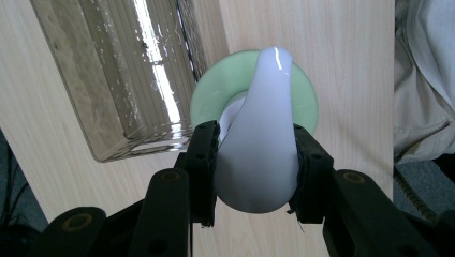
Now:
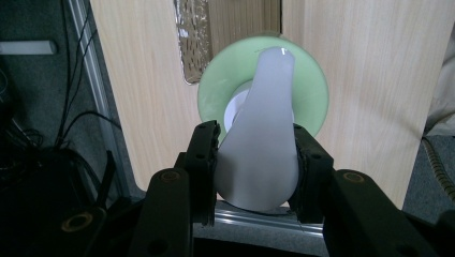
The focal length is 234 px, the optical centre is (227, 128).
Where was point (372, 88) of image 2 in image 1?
[326, 127]
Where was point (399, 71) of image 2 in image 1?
[351, 104]
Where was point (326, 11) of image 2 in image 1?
[254, 49]
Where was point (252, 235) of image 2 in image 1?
out of view
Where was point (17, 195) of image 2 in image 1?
out of view
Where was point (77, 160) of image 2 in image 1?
[31, 235]
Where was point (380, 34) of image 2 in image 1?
[320, 67]
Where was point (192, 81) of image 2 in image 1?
[105, 157]
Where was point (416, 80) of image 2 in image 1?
[372, 112]
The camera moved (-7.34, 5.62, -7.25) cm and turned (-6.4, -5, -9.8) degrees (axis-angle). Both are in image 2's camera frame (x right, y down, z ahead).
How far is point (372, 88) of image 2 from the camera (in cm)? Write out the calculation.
Same point in image 1: (326, 127)
Lens distortion: small
Without the rotation = (326, 127) rotated by (6.4, 5, 9.8) degrees = (352, 120)
Disparity in y = 120 - 88 = 32 px
Pixels from centre = 120 - 128 = -8 px
Depth = (focal length · move down - pixels from centre · move ahead) / disparity = (234 · 5.62 - (-8) · (-7.25)) / 32 = (1315.08 - 58) / 32 = 1257.08 / 32 = 39.3 cm
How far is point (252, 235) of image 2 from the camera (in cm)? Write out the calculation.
Same point in image 1: out of view, so can't triangulate
Depth by eye ≈ 139.7 cm
